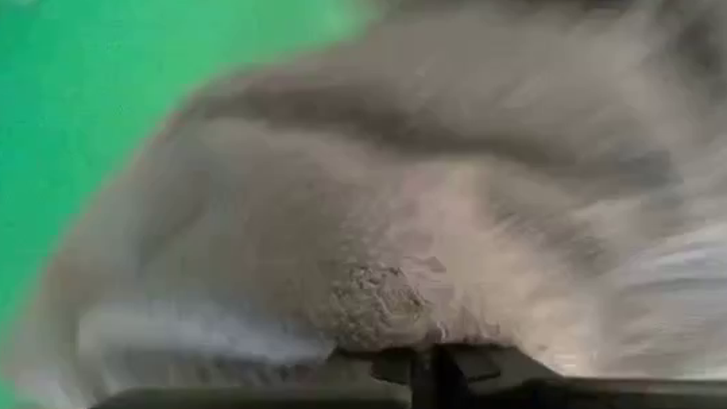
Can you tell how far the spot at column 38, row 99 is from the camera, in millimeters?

251 mm.

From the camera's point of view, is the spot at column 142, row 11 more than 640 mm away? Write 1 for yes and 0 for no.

0

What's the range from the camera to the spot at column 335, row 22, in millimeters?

315 mm.

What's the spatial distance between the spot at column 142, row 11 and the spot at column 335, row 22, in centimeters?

12.6 cm.

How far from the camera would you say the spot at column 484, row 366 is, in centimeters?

6.2 cm.

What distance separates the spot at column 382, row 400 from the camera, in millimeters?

34 mm.

